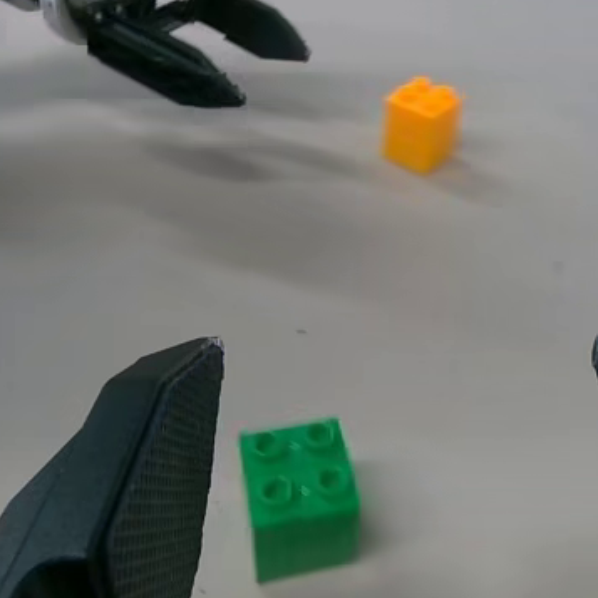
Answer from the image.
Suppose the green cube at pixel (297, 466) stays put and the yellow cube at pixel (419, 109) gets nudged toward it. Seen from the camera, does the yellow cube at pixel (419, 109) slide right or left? Left
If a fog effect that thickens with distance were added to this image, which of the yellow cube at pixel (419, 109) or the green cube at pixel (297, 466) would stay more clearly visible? The green cube
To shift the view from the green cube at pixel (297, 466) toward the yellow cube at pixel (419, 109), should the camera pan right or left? Right
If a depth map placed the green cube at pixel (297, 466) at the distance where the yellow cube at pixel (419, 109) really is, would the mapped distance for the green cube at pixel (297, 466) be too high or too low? Too high
